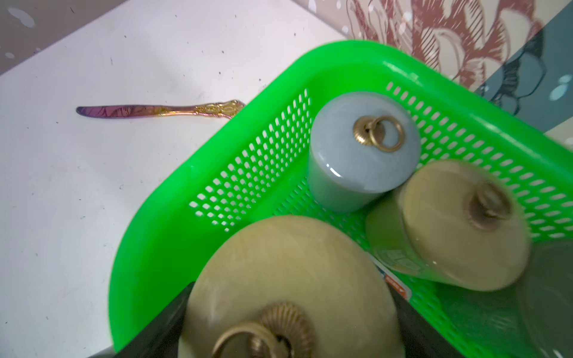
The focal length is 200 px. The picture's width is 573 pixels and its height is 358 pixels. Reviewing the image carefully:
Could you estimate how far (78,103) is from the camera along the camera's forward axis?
0.276 metres

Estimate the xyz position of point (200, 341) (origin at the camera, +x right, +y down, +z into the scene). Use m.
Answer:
(-0.029, 0.051, 0.066)

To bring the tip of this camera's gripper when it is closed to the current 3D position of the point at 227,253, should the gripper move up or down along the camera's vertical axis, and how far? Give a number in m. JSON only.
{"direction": "up", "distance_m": 0.023}

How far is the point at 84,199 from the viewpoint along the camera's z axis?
0.233 metres

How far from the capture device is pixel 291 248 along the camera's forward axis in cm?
7.6

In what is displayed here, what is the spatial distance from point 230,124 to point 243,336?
119 mm

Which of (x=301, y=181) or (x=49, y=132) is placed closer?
(x=301, y=181)

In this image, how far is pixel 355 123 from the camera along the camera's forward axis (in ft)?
0.467

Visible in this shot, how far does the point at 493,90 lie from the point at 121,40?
0.534 meters

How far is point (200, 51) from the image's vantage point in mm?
304

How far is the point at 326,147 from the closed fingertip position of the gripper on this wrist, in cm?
9.1

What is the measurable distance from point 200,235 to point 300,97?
13.6 cm

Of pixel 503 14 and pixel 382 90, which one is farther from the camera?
pixel 503 14

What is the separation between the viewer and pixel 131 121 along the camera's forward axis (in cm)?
26.5

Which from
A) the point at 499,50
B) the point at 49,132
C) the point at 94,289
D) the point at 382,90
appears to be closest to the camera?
the point at 382,90

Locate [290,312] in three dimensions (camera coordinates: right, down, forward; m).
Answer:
(0.001, 0.041, 0.066)

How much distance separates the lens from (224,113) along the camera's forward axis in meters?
0.264

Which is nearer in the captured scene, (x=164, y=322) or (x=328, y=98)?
(x=164, y=322)

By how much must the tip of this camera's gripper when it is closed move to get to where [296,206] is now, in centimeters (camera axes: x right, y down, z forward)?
(1.0, -2.0, 12.8)

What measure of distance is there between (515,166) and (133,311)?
0.885 ft

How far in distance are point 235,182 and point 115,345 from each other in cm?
11.0

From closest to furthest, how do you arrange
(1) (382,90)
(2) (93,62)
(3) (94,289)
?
1. (1) (382,90)
2. (3) (94,289)
3. (2) (93,62)

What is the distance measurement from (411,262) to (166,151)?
27.5 centimetres

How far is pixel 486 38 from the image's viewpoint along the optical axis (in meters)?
0.234

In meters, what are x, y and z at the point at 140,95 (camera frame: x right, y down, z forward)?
(-0.204, -0.105, 0.278)

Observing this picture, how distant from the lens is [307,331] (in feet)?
0.210

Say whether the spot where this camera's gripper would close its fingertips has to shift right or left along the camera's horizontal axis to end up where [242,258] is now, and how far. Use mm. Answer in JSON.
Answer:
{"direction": "left", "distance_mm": 17}
